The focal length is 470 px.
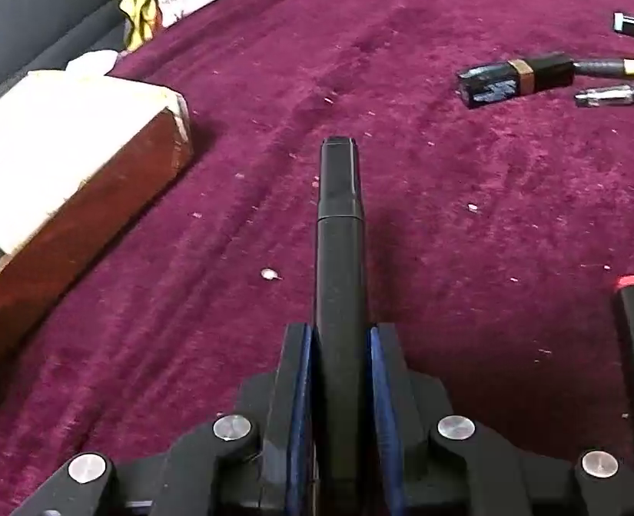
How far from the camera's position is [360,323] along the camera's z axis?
119mm

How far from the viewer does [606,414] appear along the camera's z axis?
5.35 inches

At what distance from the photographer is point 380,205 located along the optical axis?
22.2cm

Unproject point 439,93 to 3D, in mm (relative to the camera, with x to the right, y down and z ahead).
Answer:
(74, -99, 266)

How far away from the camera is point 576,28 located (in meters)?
0.28

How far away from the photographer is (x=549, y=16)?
298 mm

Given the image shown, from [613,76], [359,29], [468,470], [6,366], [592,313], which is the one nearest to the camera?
[468,470]

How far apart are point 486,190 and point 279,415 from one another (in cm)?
16.4

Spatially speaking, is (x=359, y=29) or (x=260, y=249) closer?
(x=260, y=249)

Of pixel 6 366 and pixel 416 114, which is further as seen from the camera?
pixel 416 114

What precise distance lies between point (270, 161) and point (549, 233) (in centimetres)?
15.3

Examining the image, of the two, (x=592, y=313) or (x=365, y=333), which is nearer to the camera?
(x=365, y=333)

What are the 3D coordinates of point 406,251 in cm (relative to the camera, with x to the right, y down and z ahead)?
(3.9, -0.3, 20.2)

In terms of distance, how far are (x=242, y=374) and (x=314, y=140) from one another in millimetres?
142

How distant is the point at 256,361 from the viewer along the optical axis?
18.6 cm

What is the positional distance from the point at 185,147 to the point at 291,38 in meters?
0.15

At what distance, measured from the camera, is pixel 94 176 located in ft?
0.72

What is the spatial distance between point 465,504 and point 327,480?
0.04m

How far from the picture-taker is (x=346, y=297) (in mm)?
123

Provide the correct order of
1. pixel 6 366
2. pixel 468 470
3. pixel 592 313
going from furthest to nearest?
pixel 6 366 → pixel 592 313 → pixel 468 470

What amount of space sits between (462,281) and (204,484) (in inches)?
5.62

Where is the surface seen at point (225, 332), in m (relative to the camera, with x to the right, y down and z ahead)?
(-0.039, 0.032, 0.198)

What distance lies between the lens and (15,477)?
0.17m
